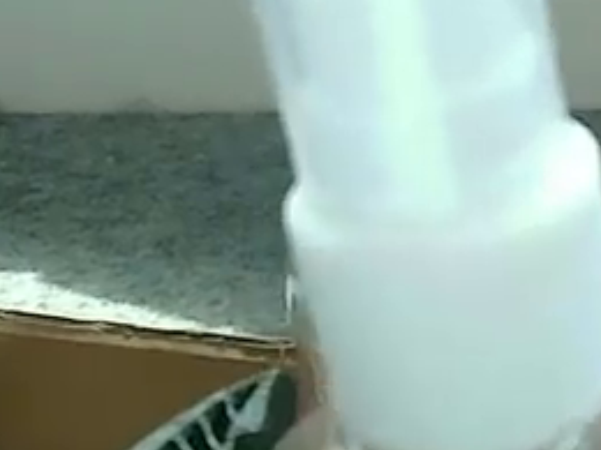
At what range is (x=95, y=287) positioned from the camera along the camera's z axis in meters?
0.299

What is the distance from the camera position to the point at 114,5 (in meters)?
0.381

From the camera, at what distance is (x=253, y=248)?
1.002ft

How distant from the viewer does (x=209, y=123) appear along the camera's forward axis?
0.384 metres

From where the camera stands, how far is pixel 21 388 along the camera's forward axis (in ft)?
0.719

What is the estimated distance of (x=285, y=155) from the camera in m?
0.354

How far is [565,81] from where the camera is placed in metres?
0.351
